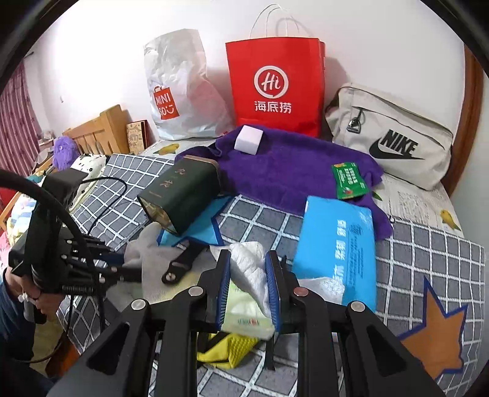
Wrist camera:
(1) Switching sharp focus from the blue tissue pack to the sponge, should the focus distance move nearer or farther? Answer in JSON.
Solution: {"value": "farther"}
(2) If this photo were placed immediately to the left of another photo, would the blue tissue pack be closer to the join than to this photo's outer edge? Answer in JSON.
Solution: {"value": "yes"}
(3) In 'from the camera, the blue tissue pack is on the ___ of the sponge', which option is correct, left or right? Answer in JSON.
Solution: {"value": "right"}
